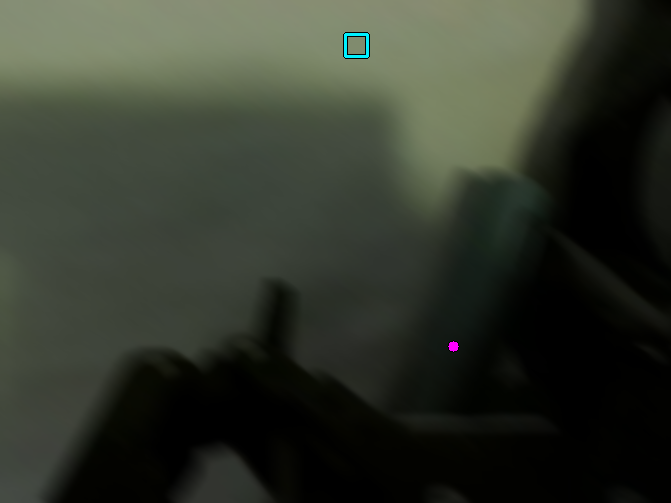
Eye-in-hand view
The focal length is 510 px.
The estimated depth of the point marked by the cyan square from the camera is 157 mm.
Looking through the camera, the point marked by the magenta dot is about 169 mm away.
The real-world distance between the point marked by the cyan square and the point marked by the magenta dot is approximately 100 mm.
